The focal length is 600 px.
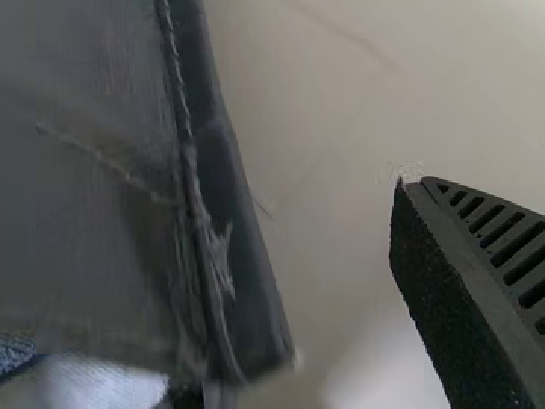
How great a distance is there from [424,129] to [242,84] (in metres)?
0.062

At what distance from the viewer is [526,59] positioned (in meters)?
0.133

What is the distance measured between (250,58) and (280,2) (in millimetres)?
20

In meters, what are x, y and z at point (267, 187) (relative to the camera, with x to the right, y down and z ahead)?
(-0.002, -0.005, 0.168)

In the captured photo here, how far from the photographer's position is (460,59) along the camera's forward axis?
0.466ft

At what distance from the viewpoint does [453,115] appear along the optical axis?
0.140m

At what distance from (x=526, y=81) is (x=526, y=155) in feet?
0.056

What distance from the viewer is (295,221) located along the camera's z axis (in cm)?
16.0

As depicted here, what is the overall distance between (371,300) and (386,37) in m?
0.068

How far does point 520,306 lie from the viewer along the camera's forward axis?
80 mm

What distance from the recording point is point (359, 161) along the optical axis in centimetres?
15.2

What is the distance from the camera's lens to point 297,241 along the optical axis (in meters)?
0.158

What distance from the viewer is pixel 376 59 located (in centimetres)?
15.6

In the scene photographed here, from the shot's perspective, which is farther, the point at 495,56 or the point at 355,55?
the point at 355,55

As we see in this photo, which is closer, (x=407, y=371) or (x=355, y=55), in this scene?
(x=407, y=371)

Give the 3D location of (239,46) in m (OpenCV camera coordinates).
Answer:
(-0.010, -0.050, 0.186)

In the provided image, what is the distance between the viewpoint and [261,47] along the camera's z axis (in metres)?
0.181

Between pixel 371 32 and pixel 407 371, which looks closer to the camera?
pixel 407 371

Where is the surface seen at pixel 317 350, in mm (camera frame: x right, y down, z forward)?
(11, 35, 148)

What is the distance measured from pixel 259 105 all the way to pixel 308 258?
49 mm
